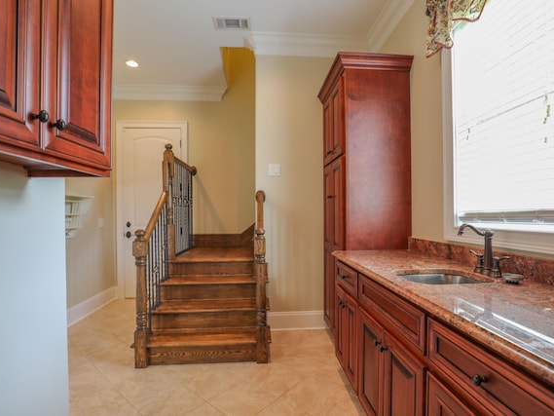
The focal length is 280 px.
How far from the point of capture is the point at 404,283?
1.12 m

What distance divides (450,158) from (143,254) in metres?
2.25

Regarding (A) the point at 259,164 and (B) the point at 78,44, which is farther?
(A) the point at 259,164

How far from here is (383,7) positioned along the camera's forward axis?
2.42 metres

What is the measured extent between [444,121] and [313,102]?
1.48 m

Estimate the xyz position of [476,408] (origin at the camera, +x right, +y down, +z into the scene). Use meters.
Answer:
(0.52, 0.52, 0.73)

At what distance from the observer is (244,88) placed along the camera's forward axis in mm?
3988

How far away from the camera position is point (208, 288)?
2.65m

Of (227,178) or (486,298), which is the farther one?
(227,178)

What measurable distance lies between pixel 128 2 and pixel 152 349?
282 centimetres

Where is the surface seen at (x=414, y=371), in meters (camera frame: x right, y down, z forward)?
(0.50, 0.59, 1.02)

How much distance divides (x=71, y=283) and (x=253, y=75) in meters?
3.42

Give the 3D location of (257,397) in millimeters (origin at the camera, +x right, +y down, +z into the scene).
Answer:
(-126, 1237, 1850)

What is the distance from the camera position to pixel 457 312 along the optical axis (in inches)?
31.5

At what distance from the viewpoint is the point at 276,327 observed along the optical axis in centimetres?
290

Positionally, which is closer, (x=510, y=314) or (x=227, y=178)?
(x=510, y=314)

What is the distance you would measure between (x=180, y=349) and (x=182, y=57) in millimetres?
2965

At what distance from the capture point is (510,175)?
4.36 ft

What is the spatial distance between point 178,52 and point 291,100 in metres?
1.35

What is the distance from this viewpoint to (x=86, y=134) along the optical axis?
849 millimetres

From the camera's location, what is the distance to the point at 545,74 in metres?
1.14

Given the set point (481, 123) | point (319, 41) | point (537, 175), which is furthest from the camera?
point (319, 41)

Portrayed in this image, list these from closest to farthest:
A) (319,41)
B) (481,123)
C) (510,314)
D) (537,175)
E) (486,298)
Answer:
(510,314) < (486,298) < (537,175) < (481,123) < (319,41)
